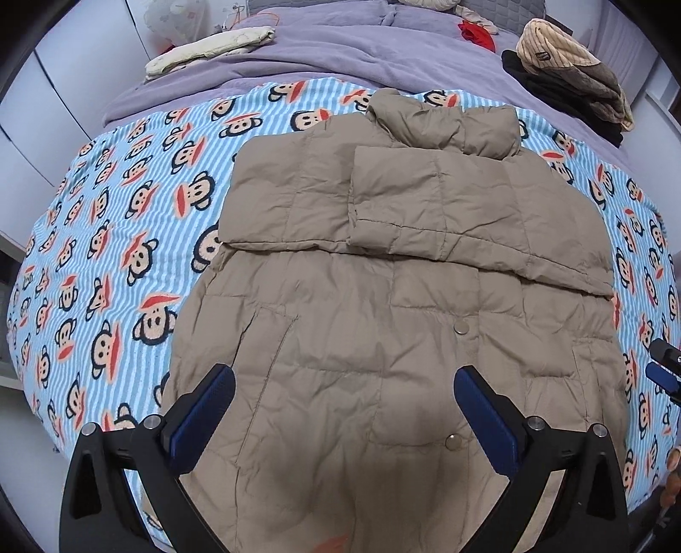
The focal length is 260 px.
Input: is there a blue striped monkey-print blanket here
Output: Yep
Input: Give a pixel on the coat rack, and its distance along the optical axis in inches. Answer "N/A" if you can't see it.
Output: N/A
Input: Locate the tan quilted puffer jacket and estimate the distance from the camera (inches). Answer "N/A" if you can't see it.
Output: (383, 271), 9.8 inches
